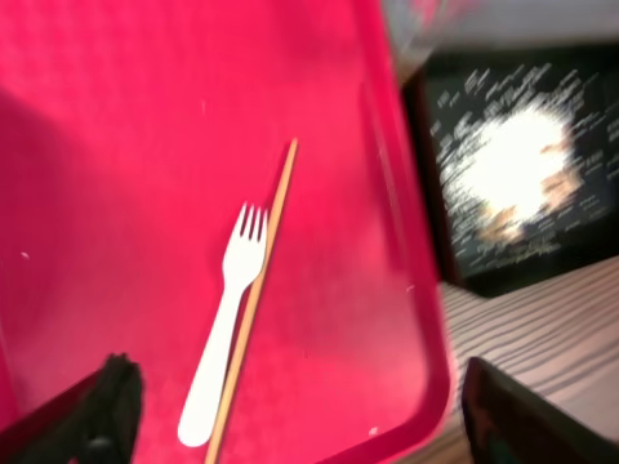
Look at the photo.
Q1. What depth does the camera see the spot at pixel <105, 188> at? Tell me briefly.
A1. Looks like 9.9 in.

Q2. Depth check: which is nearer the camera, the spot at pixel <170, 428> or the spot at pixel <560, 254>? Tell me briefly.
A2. The closer one is the spot at pixel <170, 428>.

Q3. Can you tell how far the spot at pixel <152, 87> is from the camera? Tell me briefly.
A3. Roughly 10.4 in from the viewpoint.

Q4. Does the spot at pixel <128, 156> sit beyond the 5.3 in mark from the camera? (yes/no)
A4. Yes

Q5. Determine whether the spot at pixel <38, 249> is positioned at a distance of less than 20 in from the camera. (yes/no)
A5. Yes

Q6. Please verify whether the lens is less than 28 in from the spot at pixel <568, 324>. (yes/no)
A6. Yes

